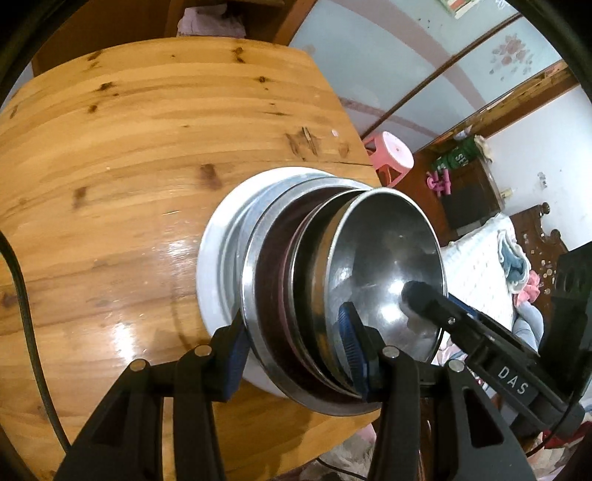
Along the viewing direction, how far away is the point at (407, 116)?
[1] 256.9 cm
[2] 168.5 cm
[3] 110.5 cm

[3] 110.5 cm

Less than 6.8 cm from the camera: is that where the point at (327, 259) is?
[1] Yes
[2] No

[2] No

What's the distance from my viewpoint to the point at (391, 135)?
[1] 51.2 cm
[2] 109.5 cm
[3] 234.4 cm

[2] 109.5 cm

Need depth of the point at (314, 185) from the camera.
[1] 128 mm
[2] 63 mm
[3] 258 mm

[1] 128 mm

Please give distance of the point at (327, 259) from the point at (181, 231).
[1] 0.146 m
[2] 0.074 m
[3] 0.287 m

[1] 0.146 m

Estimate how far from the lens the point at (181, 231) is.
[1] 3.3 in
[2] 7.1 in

[2] 7.1 in

